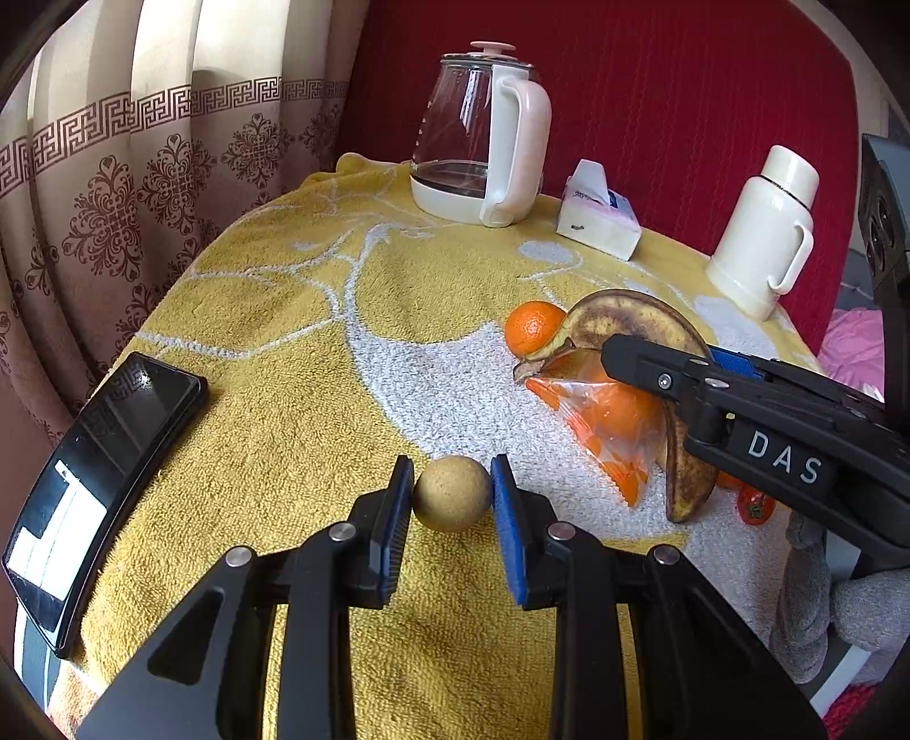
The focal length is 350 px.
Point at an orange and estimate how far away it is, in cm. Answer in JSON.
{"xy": [532, 325], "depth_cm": 18.1}
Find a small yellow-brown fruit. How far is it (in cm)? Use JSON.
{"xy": [453, 492], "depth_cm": 10.6}
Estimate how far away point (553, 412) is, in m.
0.178
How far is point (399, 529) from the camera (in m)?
0.085
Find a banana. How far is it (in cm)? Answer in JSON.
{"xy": [604, 314], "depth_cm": 13.6}
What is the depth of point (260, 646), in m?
0.048
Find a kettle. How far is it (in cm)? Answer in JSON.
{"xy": [484, 127], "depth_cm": 28.1}
